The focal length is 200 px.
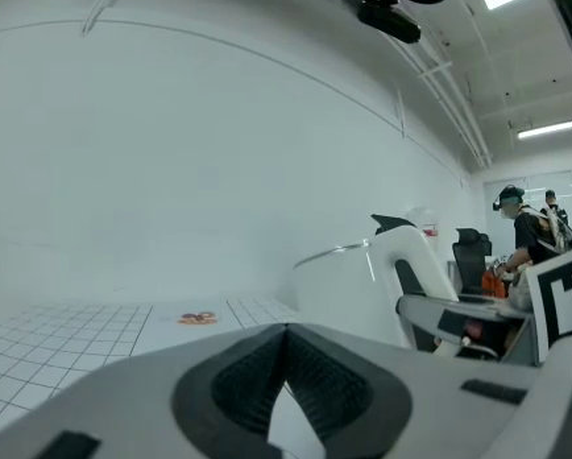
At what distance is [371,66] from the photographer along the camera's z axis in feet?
4.860

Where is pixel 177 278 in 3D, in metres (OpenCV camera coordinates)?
(-0.421, 0.193, 0.701)

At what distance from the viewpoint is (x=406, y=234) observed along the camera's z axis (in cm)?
19.8

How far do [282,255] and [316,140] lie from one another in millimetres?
681

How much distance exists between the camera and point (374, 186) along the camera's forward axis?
4.437 ft

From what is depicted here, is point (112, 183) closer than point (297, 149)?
Yes

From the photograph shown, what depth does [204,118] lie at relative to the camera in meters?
0.764

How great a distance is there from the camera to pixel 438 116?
239.7 cm

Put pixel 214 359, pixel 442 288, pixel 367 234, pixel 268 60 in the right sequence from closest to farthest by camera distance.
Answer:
pixel 214 359 < pixel 442 288 < pixel 268 60 < pixel 367 234

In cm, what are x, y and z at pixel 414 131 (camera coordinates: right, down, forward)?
(139.7, -106.6, 181.6)

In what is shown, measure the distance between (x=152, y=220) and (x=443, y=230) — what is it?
9.592 ft

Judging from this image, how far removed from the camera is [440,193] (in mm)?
2149

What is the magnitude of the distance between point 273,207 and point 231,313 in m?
0.506

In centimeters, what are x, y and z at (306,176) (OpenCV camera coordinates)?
(10.9, -28.5, 103.5)

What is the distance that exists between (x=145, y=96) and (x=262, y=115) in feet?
1.788

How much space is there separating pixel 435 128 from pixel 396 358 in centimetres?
334.2

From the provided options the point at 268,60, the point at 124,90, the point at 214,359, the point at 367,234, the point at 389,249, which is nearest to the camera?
the point at 214,359

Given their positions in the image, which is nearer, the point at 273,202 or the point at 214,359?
the point at 214,359

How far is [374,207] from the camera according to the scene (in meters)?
1.342

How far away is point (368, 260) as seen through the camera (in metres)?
0.210

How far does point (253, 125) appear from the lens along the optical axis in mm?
883

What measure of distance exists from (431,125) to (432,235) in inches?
70.96
